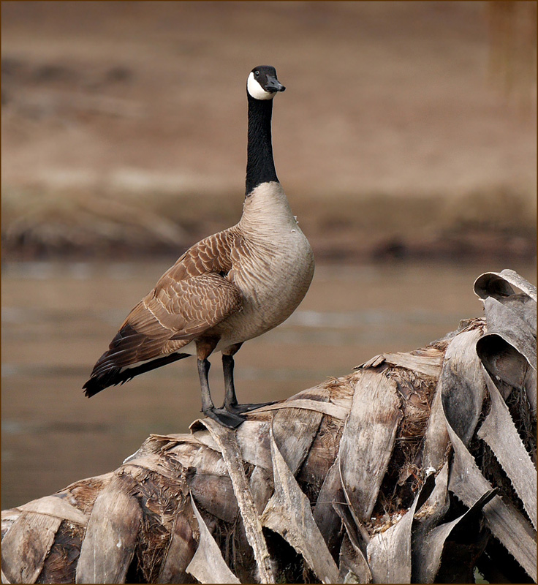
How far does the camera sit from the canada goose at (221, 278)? about 2.25 meters
